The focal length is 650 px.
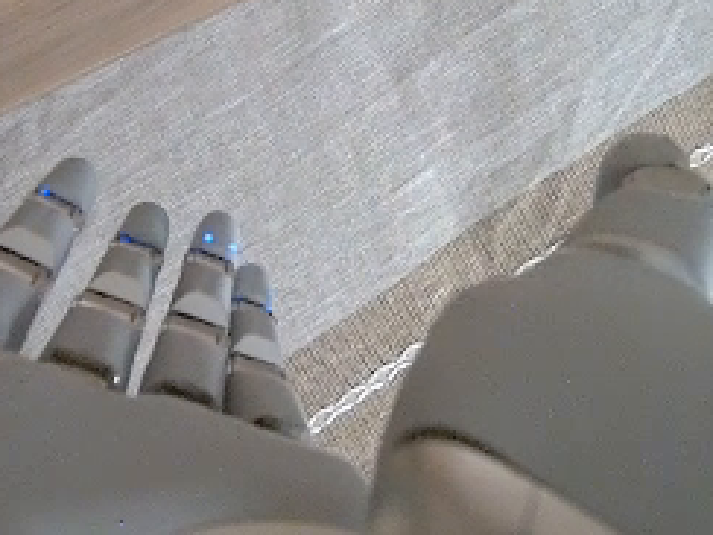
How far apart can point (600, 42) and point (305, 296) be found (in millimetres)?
320

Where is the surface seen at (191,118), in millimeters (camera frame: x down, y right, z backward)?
(-107, -130, -489)

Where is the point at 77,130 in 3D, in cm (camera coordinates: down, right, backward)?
(-9.6, -21.3, -46.7)

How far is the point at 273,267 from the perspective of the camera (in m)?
0.51

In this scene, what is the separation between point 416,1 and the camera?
0.54m

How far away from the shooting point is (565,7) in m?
0.56

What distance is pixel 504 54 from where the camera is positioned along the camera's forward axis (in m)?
0.55

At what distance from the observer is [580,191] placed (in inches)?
22.45

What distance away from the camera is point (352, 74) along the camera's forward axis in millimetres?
522

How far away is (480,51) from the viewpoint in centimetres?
54.9

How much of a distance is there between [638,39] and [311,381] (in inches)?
15.19

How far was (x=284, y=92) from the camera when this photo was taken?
50.8 cm

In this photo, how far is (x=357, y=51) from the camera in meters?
0.52

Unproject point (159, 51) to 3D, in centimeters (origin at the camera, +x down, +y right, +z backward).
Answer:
(-15.5, -15.4, -48.1)

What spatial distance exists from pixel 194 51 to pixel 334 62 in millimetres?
112

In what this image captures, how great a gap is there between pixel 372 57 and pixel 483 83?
9.6 centimetres
